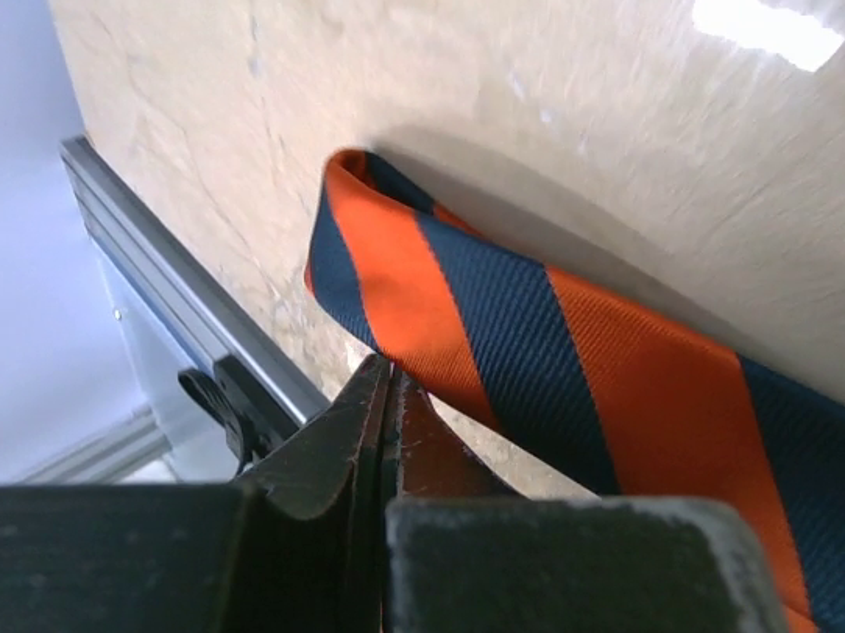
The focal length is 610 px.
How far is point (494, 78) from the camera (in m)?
0.115
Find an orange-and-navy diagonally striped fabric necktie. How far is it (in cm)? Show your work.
Position in the image: (641, 407)
Edge pixels: (577, 480), (665, 320)
Size in the image = sqrt((665 - 577)^2 + (480 - 320)^2) = 183 px
Physical size: about 3.2 cm
Depth = focal length * physical size / size in the image = 610 * 3.2 / 183 = 10.7 cm
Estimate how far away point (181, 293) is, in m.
0.325
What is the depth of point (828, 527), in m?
0.088
